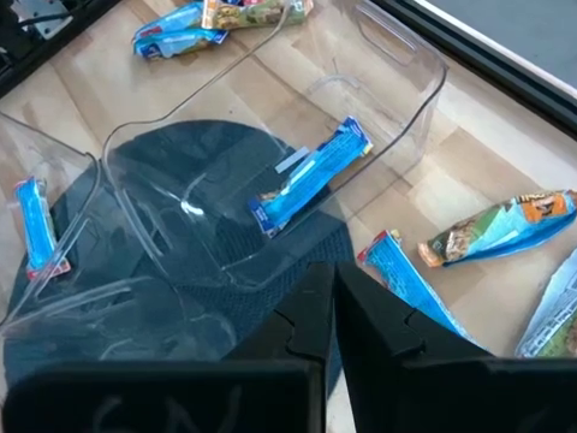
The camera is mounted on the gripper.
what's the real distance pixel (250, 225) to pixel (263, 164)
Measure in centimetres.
Roughly 6.8 centimeters in a straight line.
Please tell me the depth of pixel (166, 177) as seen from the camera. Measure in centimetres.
About 43.5 centimeters from the camera.
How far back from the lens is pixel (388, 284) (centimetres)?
It's about 31.4 centimeters away.
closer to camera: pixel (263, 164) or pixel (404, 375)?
That's pixel (404, 375).
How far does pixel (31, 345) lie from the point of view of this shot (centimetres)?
It's about 40.9 centimeters away.
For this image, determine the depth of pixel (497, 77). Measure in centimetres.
Roughly 35.8 centimeters from the viewpoint.
